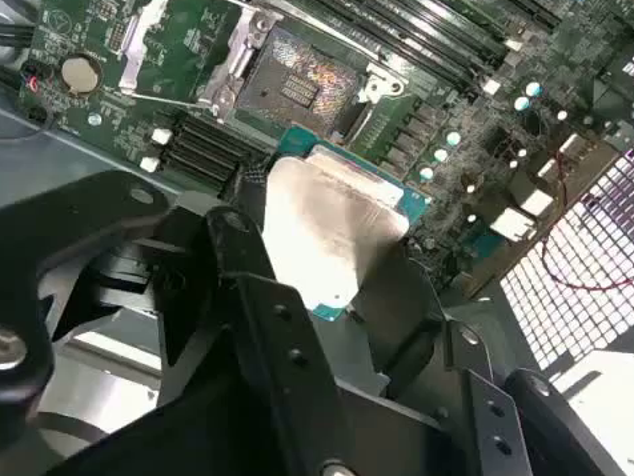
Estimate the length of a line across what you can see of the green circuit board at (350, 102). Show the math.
True size ≈ 33.1 cm
Edges: (21, 102), (590, 102)
Size in the image = 590 - 21 = 569 px
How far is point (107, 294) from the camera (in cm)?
10.3
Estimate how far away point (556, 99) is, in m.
0.30
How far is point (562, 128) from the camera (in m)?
0.31
